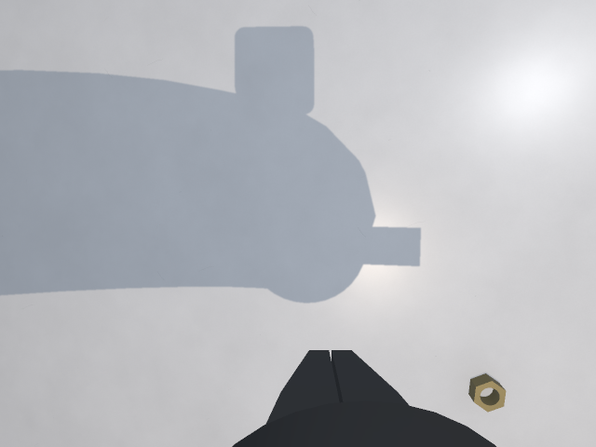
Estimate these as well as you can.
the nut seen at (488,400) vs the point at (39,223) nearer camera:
the nut seen at (488,400)
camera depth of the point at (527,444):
241 millimetres
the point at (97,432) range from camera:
282 millimetres
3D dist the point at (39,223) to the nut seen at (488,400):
359 millimetres
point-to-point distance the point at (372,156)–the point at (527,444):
229 millimetres
